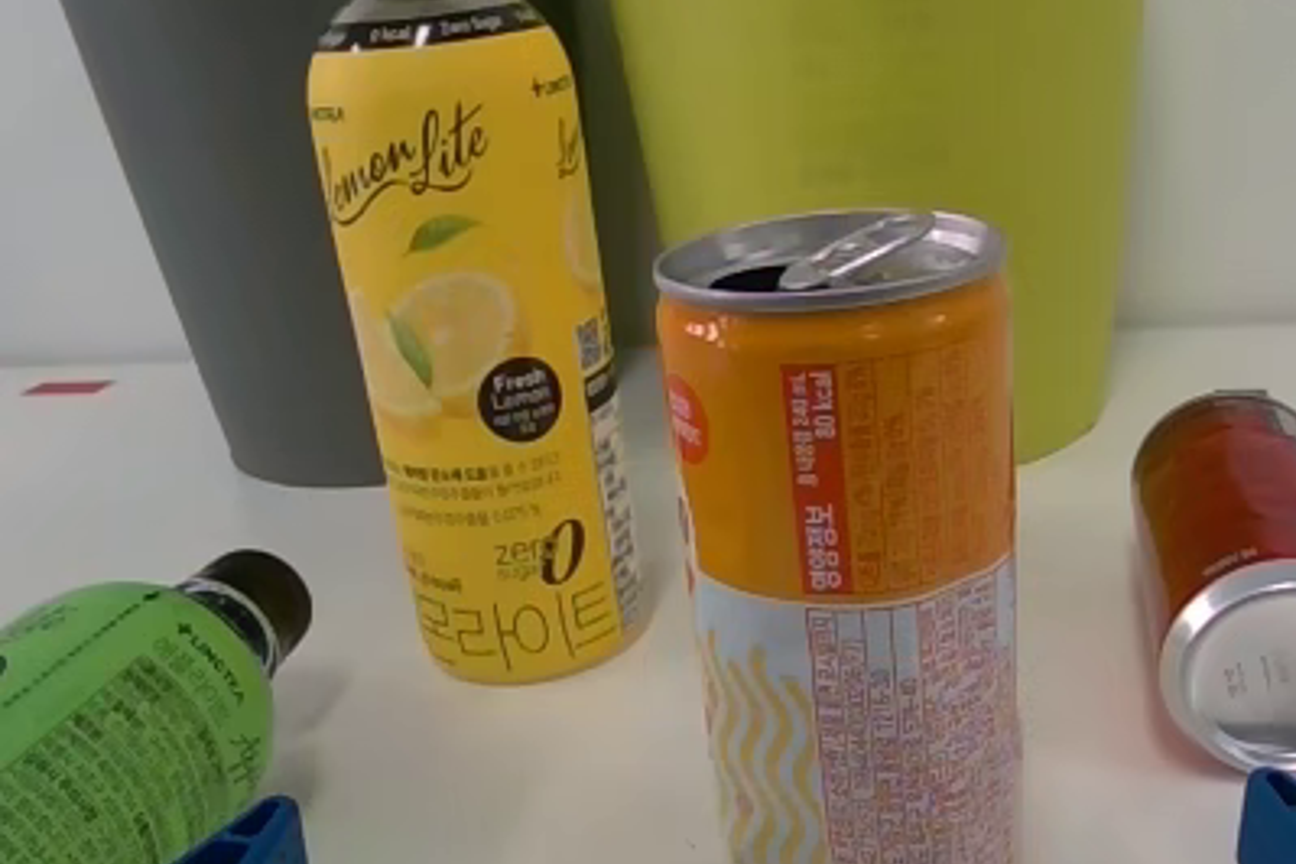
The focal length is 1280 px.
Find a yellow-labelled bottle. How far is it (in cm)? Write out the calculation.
Position in the image: (466, 277)
Edges: (343, 276), (596, 236)
Size in the image = √((596 - 343)² + (276 - 236)²) = 256 px
Physical size ≈ 6.1 cm
Distance = focal length · physical size / size in the image = 1280 · 6.1 / 256 = 30.5 cm
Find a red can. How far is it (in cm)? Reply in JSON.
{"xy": [1274, 573], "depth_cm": 25.4}
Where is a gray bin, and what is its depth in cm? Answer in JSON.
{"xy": [196, 125], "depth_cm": 41.8}
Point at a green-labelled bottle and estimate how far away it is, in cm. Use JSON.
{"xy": [112, 748], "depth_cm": 23.6}
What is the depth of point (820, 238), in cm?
20.4
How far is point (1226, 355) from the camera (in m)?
0.53
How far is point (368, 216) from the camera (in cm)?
29.2
